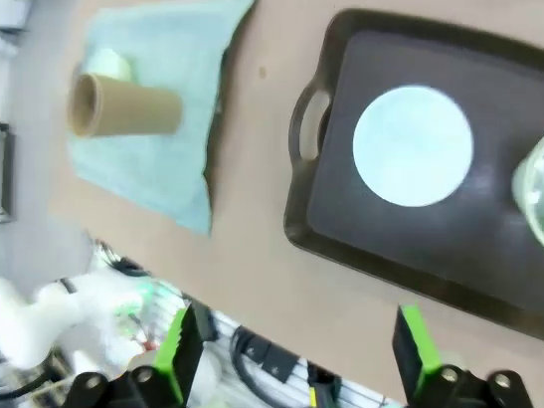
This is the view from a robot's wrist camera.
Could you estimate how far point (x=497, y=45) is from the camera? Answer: Close to 29.2 centimetres.
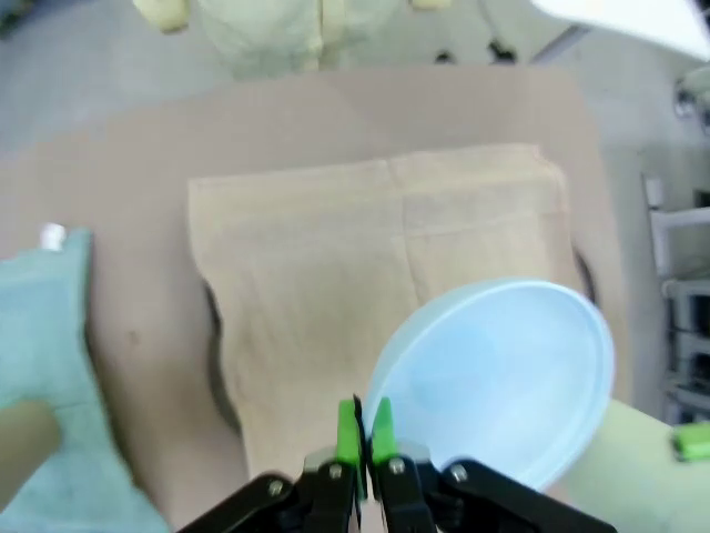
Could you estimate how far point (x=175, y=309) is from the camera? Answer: Close to 35.7 centimetres.
